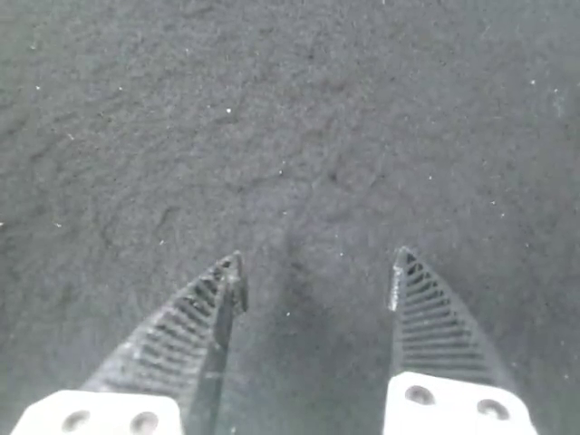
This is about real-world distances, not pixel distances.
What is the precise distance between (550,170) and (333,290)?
4.04 inches

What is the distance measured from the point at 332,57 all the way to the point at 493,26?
0.246ft

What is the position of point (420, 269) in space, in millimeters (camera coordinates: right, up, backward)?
(40, -17, -120)

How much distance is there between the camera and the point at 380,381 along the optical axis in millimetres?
146

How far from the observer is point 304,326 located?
0.149 metres

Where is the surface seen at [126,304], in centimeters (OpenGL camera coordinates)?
(-5.7, -3.4, -14.8)

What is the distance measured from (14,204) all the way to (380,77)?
0.501 feet

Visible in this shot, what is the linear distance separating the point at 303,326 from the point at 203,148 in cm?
7.8

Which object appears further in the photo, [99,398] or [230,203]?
[230,203]

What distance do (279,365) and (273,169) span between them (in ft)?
0.239

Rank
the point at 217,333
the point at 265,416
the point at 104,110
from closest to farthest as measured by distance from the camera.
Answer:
the point at 217,333, the point at 265,416, the point at 104,110

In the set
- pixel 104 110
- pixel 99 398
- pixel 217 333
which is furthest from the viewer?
pixel 104 110

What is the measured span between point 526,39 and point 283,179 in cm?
12.7

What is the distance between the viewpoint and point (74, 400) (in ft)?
0.245

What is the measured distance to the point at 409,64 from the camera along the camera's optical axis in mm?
176

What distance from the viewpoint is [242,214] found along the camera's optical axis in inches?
6.19

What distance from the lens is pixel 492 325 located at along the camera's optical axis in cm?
15.3

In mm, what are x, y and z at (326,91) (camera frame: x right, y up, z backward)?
(17, 49, -171)

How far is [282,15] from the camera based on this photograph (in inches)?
7.01

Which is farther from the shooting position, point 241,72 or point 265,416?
point 241,72

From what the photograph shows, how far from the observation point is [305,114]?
0.168 meters

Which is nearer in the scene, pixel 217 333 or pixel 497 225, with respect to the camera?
pixel 217 333

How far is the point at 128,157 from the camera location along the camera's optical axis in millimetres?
161
